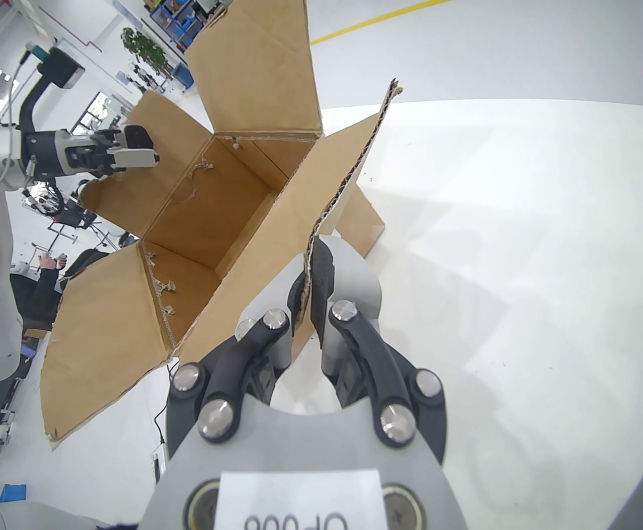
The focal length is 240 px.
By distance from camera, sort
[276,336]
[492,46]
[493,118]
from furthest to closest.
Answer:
1. [492,46]
2. [493,118]
3. [276,336]

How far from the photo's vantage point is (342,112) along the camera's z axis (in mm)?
483

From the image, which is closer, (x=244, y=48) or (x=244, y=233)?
(x=244, y=48)

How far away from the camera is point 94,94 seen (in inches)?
190.70

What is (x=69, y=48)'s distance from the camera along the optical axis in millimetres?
4354

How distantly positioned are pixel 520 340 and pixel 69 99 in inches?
305.32

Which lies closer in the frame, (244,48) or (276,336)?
(276,336)

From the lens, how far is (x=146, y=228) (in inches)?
16.29

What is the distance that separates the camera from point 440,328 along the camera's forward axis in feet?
0.779

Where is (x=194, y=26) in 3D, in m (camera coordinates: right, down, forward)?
(-2.131, -4.154, 4.031)

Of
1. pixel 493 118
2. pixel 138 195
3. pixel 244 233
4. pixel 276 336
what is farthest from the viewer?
pixel 244 233

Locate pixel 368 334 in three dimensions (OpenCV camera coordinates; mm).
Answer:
(18, 25, 78)

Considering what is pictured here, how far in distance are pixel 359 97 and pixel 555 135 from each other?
5.317 ft

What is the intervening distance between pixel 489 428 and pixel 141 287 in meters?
0.389

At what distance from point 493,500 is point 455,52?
1.779 metres

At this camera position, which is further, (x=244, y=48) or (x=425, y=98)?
(x=425, y=98)

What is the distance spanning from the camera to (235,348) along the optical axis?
7.5 cm

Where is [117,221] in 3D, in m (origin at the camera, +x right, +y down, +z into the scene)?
(-0.323, -0.059, 0.390)

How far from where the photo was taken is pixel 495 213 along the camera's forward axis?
0.247m

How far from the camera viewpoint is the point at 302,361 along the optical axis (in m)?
0.316

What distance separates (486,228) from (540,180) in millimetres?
72

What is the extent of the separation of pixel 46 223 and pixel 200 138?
552.0 centimetres

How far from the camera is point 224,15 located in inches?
8.35
